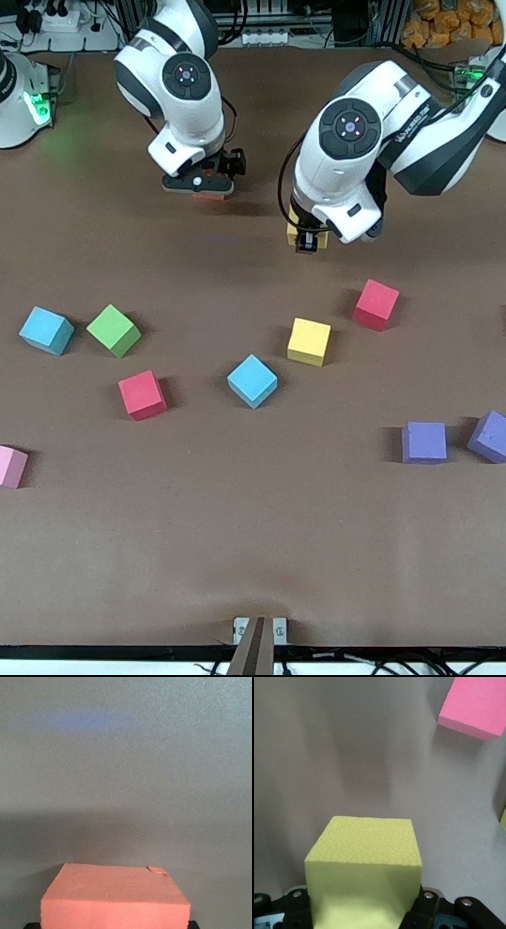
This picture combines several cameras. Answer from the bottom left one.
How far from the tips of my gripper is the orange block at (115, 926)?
6.1cm.

